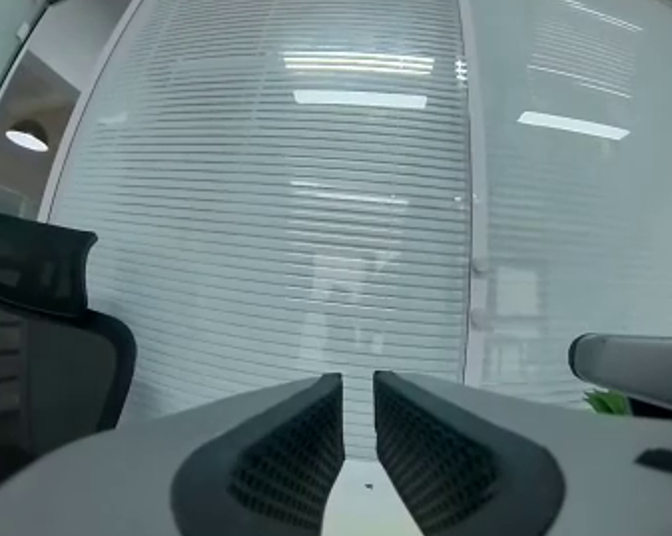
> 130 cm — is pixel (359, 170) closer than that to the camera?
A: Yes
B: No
A
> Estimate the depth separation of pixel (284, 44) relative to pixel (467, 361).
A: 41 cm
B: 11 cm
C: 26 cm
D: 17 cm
B
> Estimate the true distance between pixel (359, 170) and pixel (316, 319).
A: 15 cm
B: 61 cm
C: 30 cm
C
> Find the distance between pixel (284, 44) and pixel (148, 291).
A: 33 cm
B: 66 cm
B
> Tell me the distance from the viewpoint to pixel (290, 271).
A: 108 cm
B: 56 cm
B
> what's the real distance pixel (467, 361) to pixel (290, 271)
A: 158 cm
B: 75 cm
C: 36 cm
C
